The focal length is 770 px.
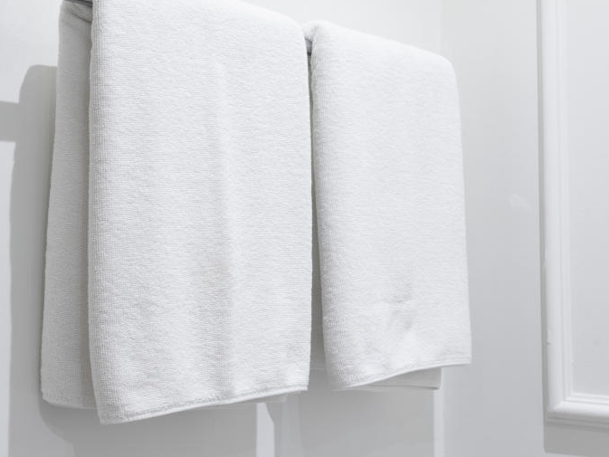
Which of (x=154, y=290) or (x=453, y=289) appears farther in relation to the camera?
(x=453, y=289)

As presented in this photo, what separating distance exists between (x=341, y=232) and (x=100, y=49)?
33 centimetres

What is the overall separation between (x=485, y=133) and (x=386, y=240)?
40cm

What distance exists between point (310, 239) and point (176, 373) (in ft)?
0.69

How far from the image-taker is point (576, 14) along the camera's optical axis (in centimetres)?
114

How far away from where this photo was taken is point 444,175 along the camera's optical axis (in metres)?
1.02

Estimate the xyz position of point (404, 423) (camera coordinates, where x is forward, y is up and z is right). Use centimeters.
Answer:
(119, -30, 15)

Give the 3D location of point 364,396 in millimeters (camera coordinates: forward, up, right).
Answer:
(1112, -242, 86)

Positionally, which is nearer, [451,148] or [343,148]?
[343,148]

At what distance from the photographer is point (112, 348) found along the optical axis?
648 mm

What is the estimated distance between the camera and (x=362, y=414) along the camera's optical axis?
3.63 ft

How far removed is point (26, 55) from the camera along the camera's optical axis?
0.72 meters

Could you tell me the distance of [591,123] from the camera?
1.13 m

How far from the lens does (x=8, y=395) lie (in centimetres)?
70

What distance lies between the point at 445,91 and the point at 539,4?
262 millimetres

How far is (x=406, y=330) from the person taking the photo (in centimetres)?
94

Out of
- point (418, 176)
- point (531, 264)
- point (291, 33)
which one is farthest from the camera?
point (531, 264)

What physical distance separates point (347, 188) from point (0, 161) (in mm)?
359

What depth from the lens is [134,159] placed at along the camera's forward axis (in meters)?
0.67

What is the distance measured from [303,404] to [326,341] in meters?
0.19

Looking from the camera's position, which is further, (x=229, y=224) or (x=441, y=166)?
(x=441, y=166)

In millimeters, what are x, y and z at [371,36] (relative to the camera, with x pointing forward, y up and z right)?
(941, 235, 82)

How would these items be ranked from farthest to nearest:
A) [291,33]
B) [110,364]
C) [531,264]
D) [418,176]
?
1. [531,264]
2. [418,176]
3. [291,33]
4. [110,364]
